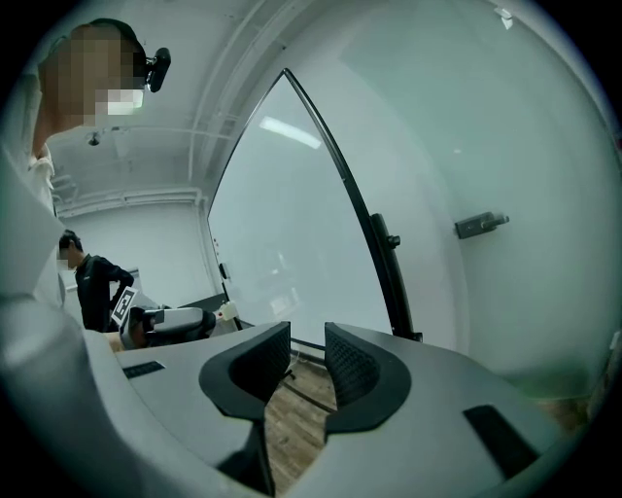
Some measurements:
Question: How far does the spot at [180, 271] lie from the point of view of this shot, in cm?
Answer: approximately 194.2 cm

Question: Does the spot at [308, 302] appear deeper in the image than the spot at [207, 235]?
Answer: no

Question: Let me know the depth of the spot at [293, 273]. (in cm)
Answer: approximately 45.6 cm

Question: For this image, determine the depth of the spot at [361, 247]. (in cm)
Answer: approximately 29.7 cm

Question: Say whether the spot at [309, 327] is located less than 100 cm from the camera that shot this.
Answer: yes

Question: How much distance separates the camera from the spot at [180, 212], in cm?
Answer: approximately 214.3 cm

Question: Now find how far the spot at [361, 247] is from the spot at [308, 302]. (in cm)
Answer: approximately 24.2 cm

